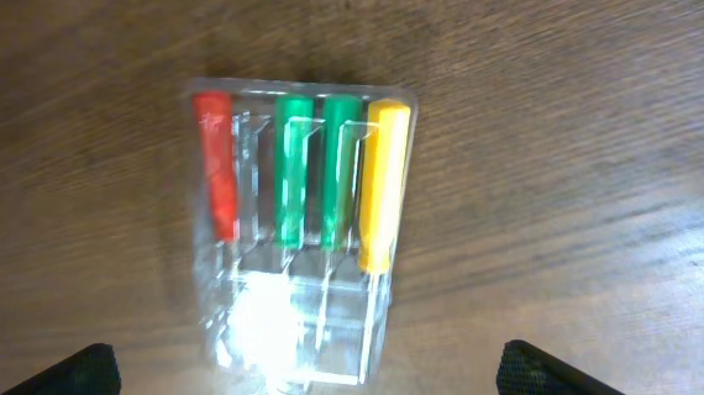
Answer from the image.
How big is the handle at x=388, y=111 along its longest side?

That's around 5.6 cm.

The handle at x=388, y=111: how wide?

That'd be about 1.2 cm.

